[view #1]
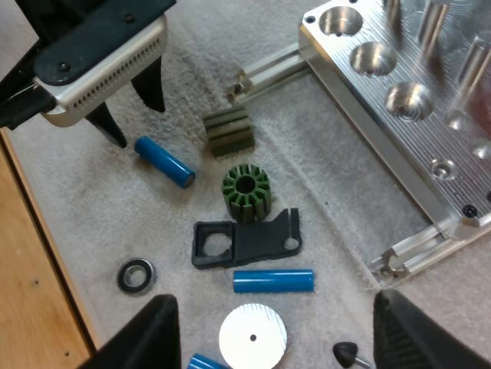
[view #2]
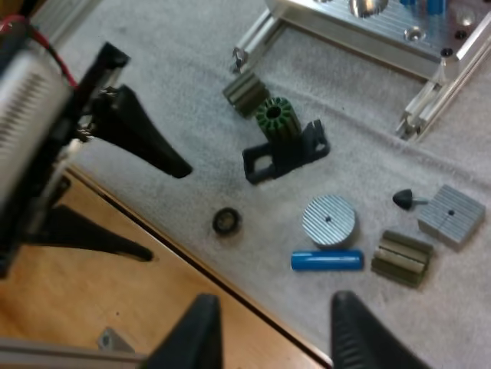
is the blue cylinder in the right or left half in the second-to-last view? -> Left
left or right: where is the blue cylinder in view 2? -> Right
